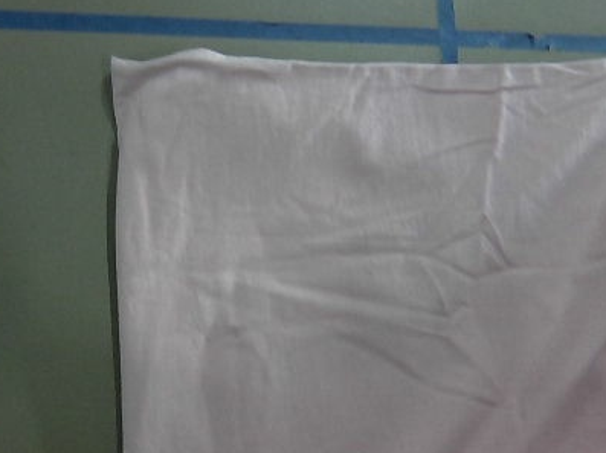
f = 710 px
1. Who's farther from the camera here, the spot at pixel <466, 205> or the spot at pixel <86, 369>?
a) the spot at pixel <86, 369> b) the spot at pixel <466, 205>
b
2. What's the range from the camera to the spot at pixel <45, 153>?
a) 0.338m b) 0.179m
a
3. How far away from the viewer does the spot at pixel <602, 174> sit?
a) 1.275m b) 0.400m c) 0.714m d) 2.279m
b
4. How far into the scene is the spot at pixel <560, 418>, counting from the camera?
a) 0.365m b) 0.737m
a
